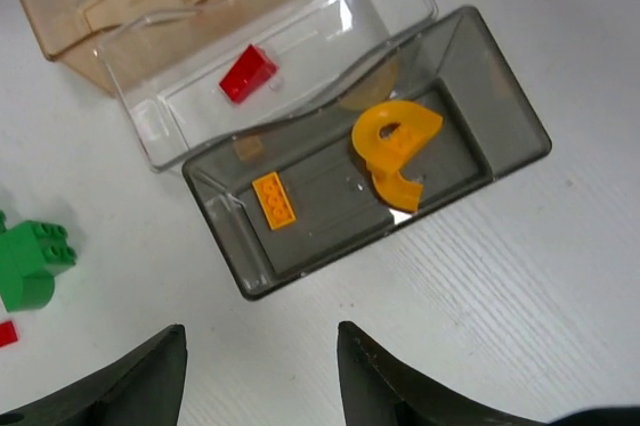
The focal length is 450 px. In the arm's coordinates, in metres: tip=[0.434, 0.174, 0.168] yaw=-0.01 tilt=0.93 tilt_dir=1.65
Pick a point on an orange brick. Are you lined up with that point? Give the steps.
Orange brick: at (275, 201)
Spot straight below the gripper: (297, 317)
Offset right in the image ≈ -0.012 m
Offset up in the image ≈ 0.072 m
Image right, in the arm's axes = (cos(yaw), sin(yaw)) = (cos(-0.01), sin(-0.01)) = (1.000, -0.010)
Image up, in the arm's axes = (-sin(yaw), cos(yaw)) = (0.010, 1.000)
Move = offset right · image right + offset up · image up = -0.012 · (1.000, -0.010) + 0.072 · (0.010, 1.000) = (-0.011, 0.072) m
Goal = tip + move = (0.434, 0.174) + (-0.011, 0.072) = (0.423, 0.246) m
Length of the move = √((-0.011)² + 0.072²) = 0.073 m
Lined up (within 0.02 m)? 0.073 ≥ 0.02, so no
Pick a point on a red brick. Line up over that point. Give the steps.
Red brick: at (246, 73)
Spot straight below the gripper: (297, 317)
Offset right in the image ≈ -0.026 m
Offset up in the image ≈ 0.149 m
Image right, in the arm's axes = (cos(yaw), sin(yaw)) = (cos(-0.01), sin(-0.01)) = (1.000, -0.010)
Image up, in the arm's axes = (-sin(yaw), cos(yaw)) = (0.010, 1.000)
Move = offset right · image right + offset up · image up = -0.026 · (1.000, -0.010) + 0.149 · (0.010, 1.000) = (-0.025, 0.149) m
Goal = tip + move = (0.434, 0.174) + (-0.025, 0.149) = (0.409, 0.323) m
Length of the move = √((-0.025)² + 0.149²) = 0.151 m
Lined up already (within 0.02 m)? 0.151 ≥ 0.02, so no
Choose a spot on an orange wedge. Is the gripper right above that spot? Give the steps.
Orange wedge: at (395, 147)
Spot straight below the gripper: (297, 317)
Offset right in the image ≈ 0.060 m
Offset up in the image ≈ 0.097 m
Image right, in the arm's axes = (cos(yaw), sin(yaw)) = (cos(-0.01), sin(-0.01)) = (1.000, -0.010)
Image up, in the arm's axes = (-sin(yaw), cos(yaw)) = (0.010, 1.000)
Move = offset right · image right + offset up · image up = 0.060 · (1.000, -0.010) + 0.097 · (0.010, 1.000) = (0.061, 0.096) m
Goal = tip + move = (0.434, 0.174) + (0.061, 0.096) = (0.495, 0.270) m
Length of the move = √(0.061² + 0.096²) = 0.114 m
Lined up (within 0.02 m)? 0.114 ≥ 0.02, so no
